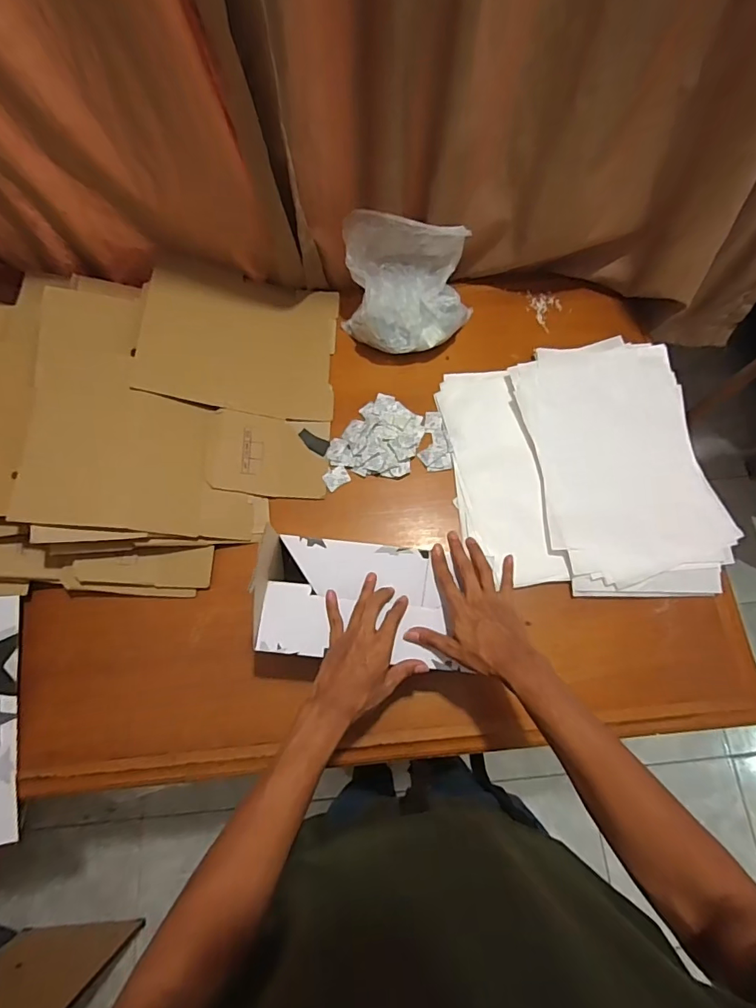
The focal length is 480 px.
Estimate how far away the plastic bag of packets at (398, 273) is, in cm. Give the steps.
Edge pixels: (402, 216), (402, 355)
Real span ≈ 22.3 cm
Span in the image = 355 − 216 = 139 px
Distance from the camera = focal length × real span ÷ span in the image = 480 × 22.3 ÷ 139 = 77.0 cm
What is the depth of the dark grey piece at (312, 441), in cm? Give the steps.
Edge pixels: (298, 435), (328, 449)
Real span ≈ 5.4 cm
Span in the image = √((328 − 298)² + (449 − 435)²) = 33 px
Distance from the camera = focal length × real span ÷ span in the image = 480 × 5.4 ÷ 33 = 78.5 cm
